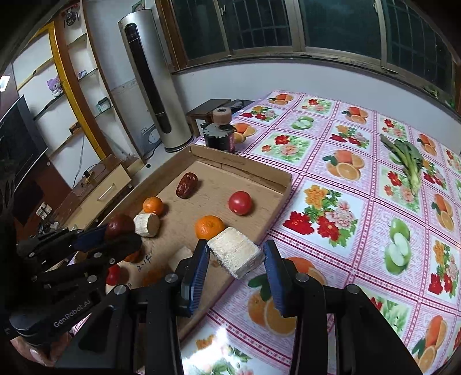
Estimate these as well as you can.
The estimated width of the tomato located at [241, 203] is 30 mm.
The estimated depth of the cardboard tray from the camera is 301 mm.
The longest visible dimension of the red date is 43 mm.
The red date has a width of 28 mm.
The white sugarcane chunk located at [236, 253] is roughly 32 mm across.
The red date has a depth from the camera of 267 mm.
